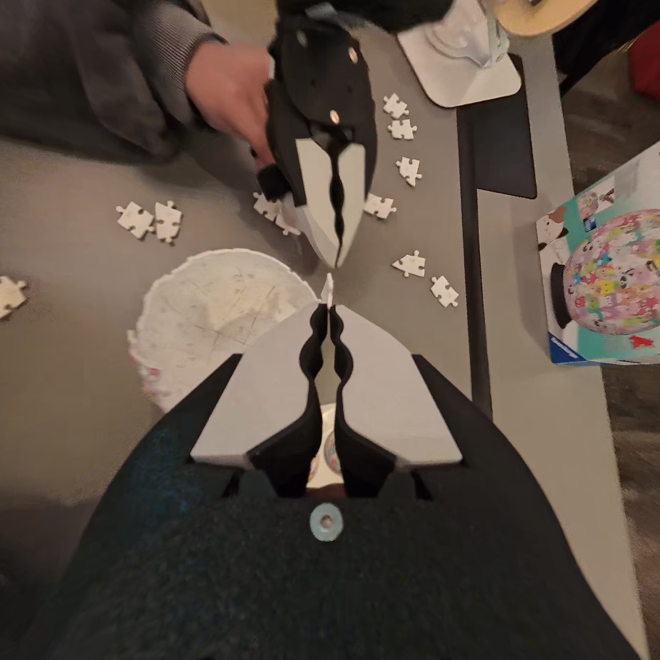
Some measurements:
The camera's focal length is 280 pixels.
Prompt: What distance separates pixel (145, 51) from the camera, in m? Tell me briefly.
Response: Pixel (145, 51) lies at roughly 0.216 metres from the camera.

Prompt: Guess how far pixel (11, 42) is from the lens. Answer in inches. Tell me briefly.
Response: In this image, the depth of pixel (11, 42) is roughly 8.1 inches.

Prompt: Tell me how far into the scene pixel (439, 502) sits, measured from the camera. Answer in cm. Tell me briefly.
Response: The estimated depth of pixel (439, 502) from the camera is 5.6 centimetres.

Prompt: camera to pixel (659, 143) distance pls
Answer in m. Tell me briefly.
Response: The camera sees pixel (659, 143) at a depth of 0.251 metres.

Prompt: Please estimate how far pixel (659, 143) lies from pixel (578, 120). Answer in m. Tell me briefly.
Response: Measured point to point, pixel (659, 143) and pixel (578, 120) are 1.810 metres apart.

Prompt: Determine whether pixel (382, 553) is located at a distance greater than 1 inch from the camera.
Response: yes

